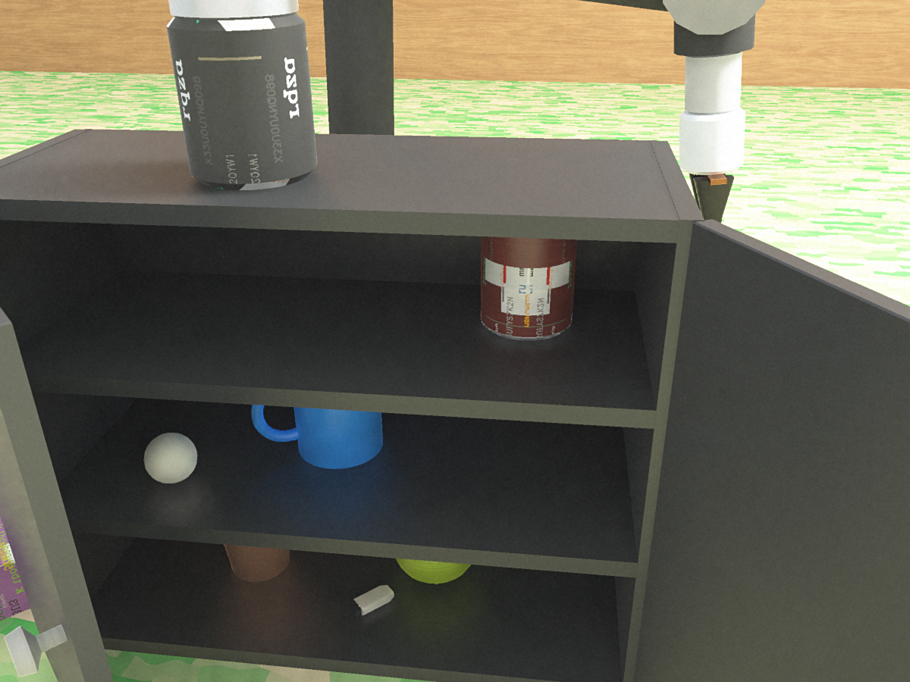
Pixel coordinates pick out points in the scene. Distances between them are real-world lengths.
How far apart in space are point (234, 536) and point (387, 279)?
10.20 inches

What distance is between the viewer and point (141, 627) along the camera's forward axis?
72.2 cm

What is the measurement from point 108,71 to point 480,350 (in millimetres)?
3638

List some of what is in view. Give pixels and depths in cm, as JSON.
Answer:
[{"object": "plug", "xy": [371, 600], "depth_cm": 73.5}, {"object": "jar", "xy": [243, 92], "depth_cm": 50.9}]

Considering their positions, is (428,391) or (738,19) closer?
(428,391)

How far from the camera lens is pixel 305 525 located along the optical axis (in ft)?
2.10

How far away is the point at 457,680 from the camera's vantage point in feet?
2.23

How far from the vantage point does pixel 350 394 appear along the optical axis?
564 mm

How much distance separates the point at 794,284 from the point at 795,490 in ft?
0.37

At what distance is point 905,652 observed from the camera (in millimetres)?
392

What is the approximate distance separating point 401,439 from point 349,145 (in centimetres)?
26.8

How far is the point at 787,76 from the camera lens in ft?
10.48

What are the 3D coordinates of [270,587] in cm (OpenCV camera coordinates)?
(-17.4, 23.2, 76.4)

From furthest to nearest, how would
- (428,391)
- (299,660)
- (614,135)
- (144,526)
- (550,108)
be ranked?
(550,108) > (614,135) > (299,660) > (144,526) > (428,391)

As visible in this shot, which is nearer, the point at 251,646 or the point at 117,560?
the point at 251,646

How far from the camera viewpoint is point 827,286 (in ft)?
1.29

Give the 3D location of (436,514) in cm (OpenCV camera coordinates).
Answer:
(-1.5, 14.0, 65.1)

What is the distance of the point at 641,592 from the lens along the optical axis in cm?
61.1
